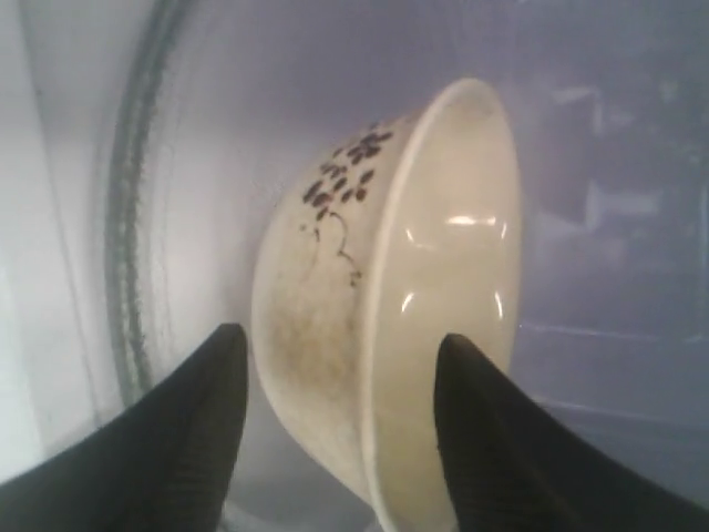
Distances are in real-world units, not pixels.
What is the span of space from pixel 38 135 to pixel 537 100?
290 millimetres

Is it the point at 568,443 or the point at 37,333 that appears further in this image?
the point at 37,333

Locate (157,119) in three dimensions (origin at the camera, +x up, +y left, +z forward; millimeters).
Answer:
(30, 46, 131)

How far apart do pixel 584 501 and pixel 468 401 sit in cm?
3.8

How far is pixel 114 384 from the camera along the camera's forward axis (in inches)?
4.87

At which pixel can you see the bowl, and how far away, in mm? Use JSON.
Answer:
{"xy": [444, 233], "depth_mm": 190}

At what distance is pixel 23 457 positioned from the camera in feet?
0.350

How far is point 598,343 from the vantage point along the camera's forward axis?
355 millimetres

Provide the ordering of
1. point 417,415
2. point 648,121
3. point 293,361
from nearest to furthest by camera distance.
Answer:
point 293,361 < point 417,415 < point 648,121

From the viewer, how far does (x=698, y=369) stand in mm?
322

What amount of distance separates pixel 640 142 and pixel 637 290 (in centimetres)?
9.0

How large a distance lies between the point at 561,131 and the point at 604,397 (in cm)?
16.7

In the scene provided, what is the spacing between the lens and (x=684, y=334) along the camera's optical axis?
1.072ft

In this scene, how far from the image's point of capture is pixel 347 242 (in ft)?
0.365

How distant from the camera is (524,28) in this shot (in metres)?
0.314

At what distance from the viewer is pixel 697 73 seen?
0.294 m

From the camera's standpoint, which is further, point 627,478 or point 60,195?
point 60,195

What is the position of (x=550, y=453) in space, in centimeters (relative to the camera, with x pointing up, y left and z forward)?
(-3.0, -2.8, 7.8)
